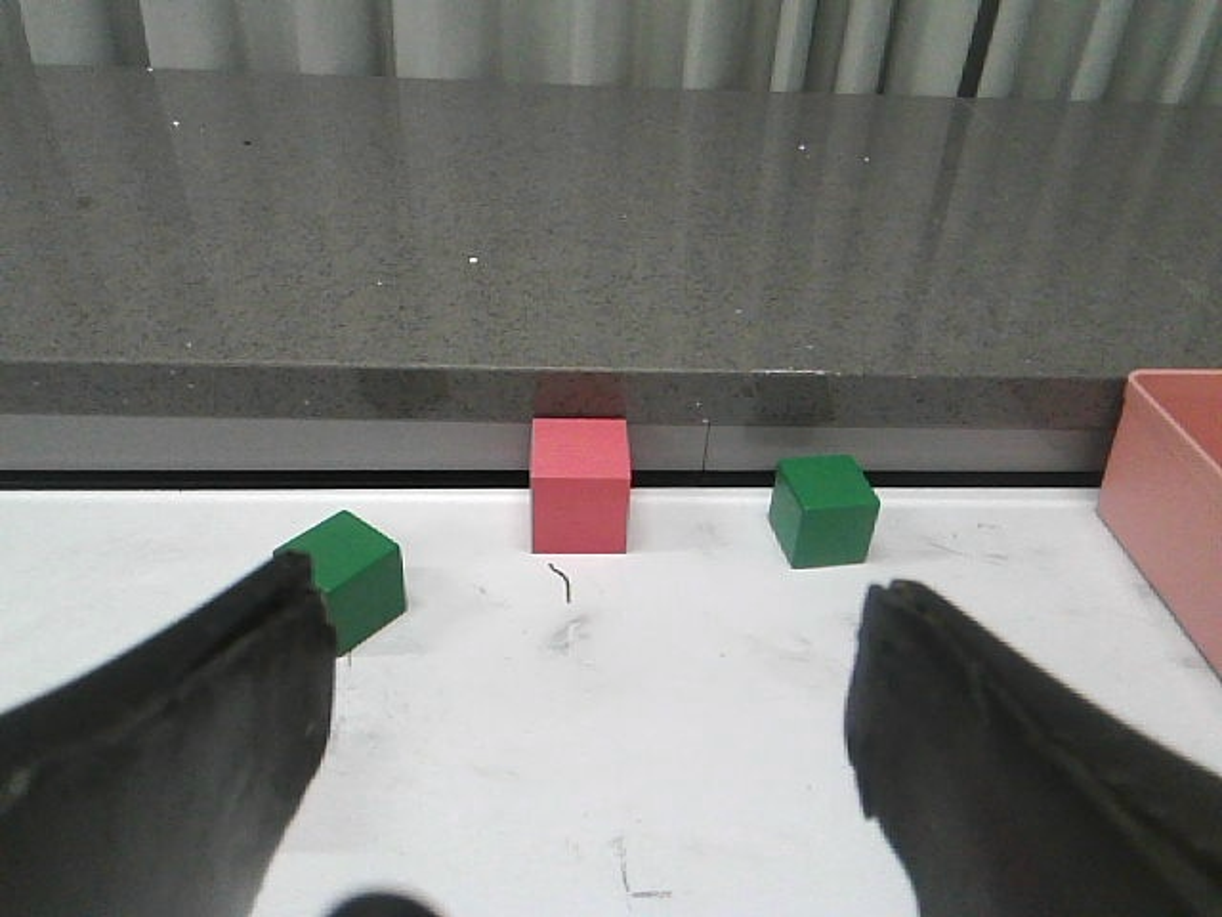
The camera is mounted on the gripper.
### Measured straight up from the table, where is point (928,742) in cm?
31.8 cm

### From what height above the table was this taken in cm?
39.9 cm

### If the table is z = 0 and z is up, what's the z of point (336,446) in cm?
2.8 cm

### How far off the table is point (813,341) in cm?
9.4 cm

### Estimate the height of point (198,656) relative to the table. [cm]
33.2 cm

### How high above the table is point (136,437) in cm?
3.5 cm

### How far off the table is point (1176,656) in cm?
0.0 cm

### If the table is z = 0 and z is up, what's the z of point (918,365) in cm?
9.4 cm

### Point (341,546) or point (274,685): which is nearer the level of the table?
point (341,546)

